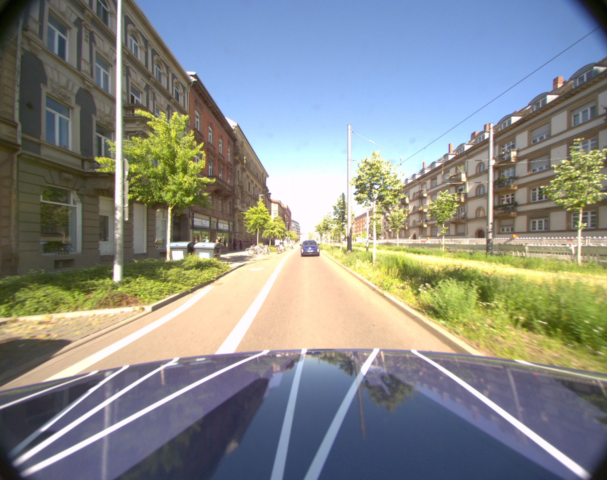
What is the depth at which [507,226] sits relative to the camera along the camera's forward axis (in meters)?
26.5

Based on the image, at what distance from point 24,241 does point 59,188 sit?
2.72 m

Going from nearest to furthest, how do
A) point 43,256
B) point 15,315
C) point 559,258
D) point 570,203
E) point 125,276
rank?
point 15,315 → point 125,276 → point 43,256 → point 570,203 → point 559,258

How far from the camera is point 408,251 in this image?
23.6 metres

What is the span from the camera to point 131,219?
13817mm

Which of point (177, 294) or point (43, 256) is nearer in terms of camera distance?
point (177, 294)

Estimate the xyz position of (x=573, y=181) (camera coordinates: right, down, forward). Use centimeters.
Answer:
(1350, -303, 1071)

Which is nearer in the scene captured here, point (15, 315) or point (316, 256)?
point (15, 315)

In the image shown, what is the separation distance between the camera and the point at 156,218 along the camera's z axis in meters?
16.3

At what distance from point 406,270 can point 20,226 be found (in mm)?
15243

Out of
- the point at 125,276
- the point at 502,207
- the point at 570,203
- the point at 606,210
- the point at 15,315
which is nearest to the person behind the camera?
the point at 15,315

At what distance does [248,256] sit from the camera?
2157cm

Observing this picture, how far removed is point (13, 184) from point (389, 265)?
15.4 metres

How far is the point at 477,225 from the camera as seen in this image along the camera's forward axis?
30.9 meters

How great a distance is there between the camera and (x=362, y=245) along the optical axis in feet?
148

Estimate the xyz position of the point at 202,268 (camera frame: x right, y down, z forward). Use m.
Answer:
(-4.23, 1.08, 8.81)

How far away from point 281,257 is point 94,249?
1301 centimetres

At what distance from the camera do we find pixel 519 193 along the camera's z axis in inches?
971

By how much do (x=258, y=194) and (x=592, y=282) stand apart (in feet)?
156

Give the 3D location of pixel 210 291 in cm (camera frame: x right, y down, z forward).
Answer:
(-335, 173, 757)

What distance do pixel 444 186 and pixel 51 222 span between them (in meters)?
48.9

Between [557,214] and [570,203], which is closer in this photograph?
[570,203]

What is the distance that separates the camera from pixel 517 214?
2482 cm
